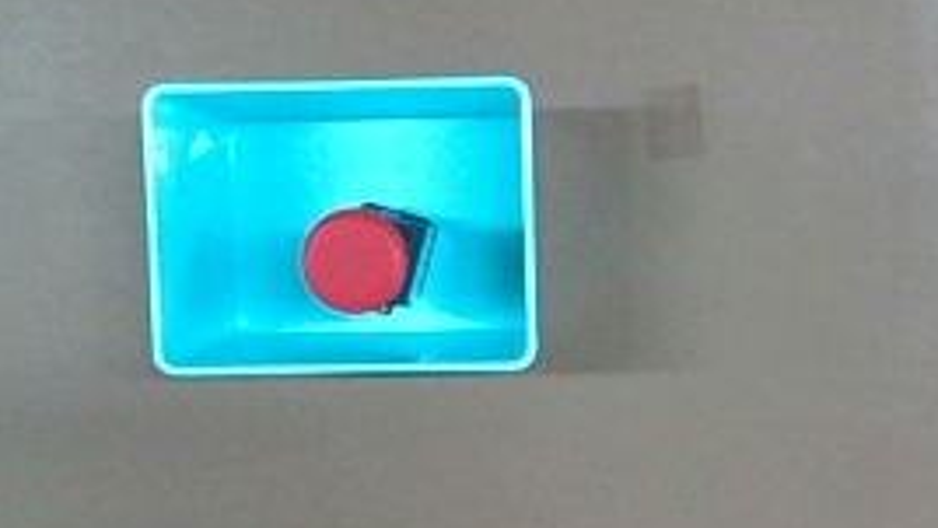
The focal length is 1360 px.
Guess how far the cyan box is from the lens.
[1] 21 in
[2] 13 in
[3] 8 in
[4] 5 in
1
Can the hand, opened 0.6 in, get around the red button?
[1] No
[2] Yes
1
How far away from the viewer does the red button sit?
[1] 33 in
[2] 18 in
2
